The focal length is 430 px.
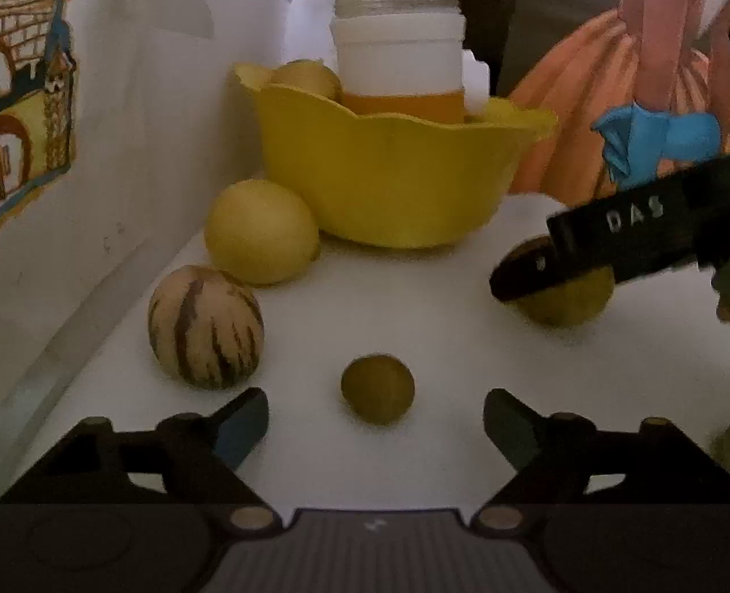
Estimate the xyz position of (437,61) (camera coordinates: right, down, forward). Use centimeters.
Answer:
(4.1, -13.5, 21.4)

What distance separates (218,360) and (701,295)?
0.394 meters

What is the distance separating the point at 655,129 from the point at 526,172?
0.763ft

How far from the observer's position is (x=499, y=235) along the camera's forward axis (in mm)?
318

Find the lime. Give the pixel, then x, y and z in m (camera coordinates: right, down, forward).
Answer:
[377, 389], at (0.005, 0.035, 0.157)

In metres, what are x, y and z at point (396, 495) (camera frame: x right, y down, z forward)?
(0.011, 0.071, 0.140)

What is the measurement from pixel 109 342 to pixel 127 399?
37 millimetres

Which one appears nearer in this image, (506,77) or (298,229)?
(298,229)

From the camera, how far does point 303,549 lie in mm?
50

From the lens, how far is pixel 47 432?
127 millimetres

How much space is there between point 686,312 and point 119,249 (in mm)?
390

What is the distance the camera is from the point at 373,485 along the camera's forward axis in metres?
0.142

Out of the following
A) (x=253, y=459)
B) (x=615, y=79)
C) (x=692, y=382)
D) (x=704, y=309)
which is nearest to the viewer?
(x=253, y=459)

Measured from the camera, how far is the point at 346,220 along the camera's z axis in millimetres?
243

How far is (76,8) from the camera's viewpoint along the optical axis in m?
0.098

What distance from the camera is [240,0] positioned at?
0.222 metres

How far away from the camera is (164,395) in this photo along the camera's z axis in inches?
6.23

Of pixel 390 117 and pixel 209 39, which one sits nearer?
pixel 390 117
